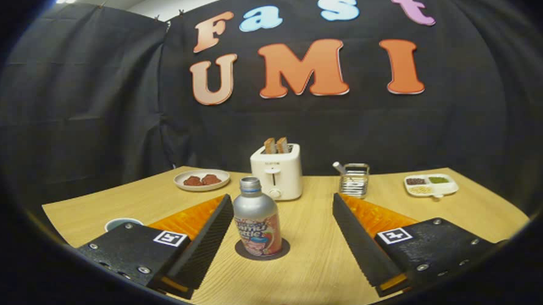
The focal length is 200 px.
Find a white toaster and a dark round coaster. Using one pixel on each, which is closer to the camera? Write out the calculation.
White toaster: pixel (274, 167), depth ≈ 50.3 cm
Dark round coaster: pixel (242, 252), depth ≈ 27.9 cm
Compare the depths: 27.9 < 50.3
Closer: dark round coaster
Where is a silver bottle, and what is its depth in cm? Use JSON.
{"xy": [255, 211], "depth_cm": 24.6}
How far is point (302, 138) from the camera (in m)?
0.817
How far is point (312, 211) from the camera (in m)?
0.441
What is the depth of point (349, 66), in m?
0.720
